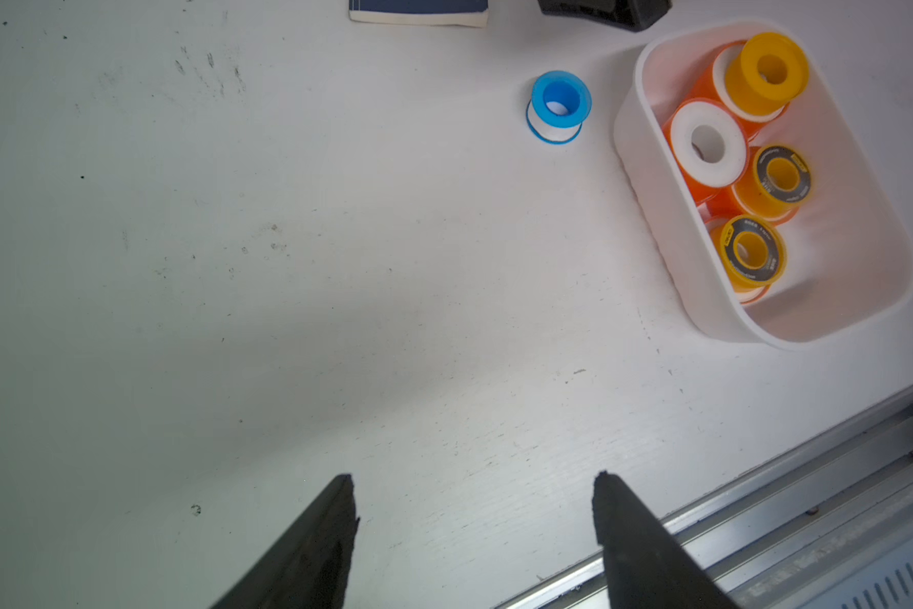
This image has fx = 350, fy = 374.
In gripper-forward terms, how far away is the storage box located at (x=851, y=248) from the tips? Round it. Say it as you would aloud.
Twenty-one centimetres.
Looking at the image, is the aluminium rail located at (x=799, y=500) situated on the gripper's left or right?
Right.
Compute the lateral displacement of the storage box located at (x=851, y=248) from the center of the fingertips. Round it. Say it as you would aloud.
Right by thirty centimetres.
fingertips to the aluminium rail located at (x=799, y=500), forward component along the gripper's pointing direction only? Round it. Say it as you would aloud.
Twelve centimetres.
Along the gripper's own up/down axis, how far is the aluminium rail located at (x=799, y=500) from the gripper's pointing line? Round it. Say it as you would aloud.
Down by seventeen centimetres.
